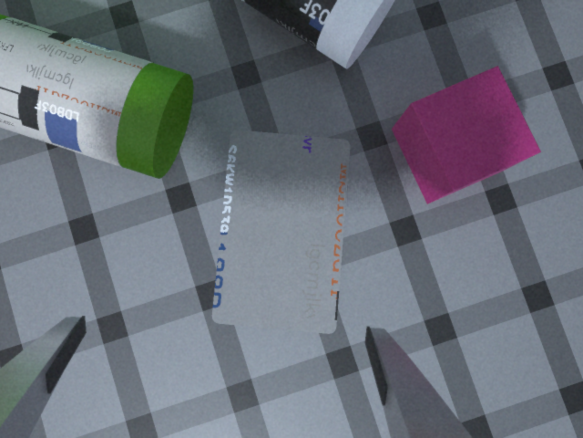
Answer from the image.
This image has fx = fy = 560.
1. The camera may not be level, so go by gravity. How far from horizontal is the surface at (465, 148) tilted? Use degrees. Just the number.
0
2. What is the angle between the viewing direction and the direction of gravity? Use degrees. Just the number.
7
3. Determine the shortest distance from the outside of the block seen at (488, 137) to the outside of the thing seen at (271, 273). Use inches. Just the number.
0.8
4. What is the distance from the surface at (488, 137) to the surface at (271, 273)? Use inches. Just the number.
4.1
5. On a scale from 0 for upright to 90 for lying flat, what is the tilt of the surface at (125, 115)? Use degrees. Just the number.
74
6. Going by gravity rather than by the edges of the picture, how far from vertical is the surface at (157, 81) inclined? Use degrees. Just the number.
61
